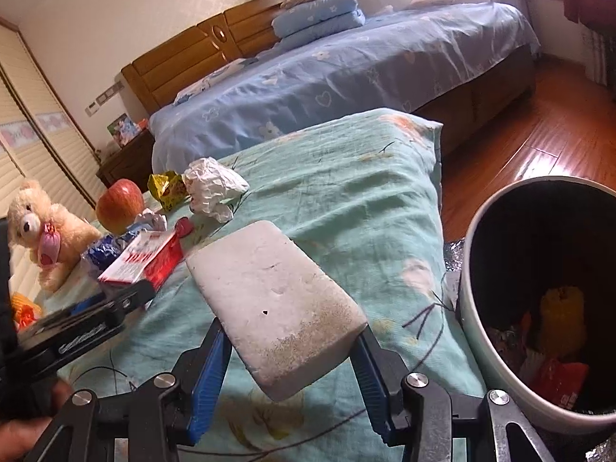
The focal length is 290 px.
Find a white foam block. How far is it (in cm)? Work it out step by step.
Position in the image: (277, 298)
Opposite edges: (226, 333), (324, 272)
Span in pixels = √((324 - 226)² + (333 - 272)²) = 115 px
Actual span ≈ 4.5 cm
Distance = focal length × actual span / span in pixels = 290 × 4.5 / 115 = 11.3 cm
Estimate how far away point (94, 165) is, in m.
1.938
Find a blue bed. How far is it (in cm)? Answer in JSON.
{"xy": [353, 75], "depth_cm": 57.7}
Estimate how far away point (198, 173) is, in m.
0.286
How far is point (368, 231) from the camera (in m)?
0.195
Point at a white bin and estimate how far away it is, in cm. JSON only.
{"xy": [472, 303], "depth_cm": 14.1}
